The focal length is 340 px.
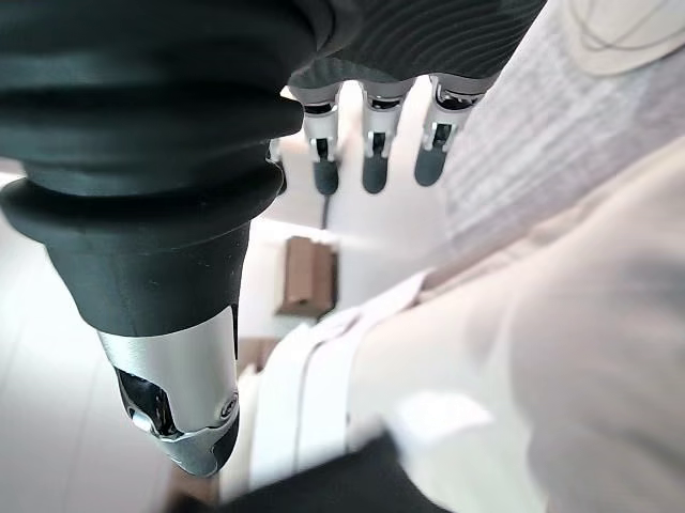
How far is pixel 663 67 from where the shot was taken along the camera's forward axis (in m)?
0.592

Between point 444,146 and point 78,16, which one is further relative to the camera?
point 444,146

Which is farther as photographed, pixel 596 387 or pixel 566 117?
pixel 566 117

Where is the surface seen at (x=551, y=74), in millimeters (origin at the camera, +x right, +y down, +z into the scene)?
(548, -488, 826)

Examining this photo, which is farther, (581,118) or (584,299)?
(581,118)

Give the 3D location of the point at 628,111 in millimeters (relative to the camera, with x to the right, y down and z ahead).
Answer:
(578, -311, 643)

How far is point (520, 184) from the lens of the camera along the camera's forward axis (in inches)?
34.47

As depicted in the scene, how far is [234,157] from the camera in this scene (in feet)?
0.228

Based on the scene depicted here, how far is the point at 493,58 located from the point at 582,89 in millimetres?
902

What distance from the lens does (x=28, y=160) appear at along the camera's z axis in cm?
5.8

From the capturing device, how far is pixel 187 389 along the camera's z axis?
10.3cm

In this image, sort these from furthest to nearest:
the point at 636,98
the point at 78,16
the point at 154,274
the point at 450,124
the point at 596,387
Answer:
the point at 636,98 > the point at 596,387 > the point at 450,124 > the point at 154,274 > the point at 78,16

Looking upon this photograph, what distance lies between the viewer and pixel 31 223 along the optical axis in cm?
6.2

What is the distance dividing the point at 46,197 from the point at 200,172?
0.028 metres

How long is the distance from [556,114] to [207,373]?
1.001 metres

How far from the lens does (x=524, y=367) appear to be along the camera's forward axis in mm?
306

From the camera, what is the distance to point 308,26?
0.233 feet

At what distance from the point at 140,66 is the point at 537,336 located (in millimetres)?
338

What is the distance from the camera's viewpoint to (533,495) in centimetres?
27.7

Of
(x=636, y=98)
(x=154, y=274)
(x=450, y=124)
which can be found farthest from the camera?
(x=636, y=98)

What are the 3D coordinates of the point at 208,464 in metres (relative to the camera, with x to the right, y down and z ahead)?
(-0.046, 0.073, 0.130)

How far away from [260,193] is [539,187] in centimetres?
92.6
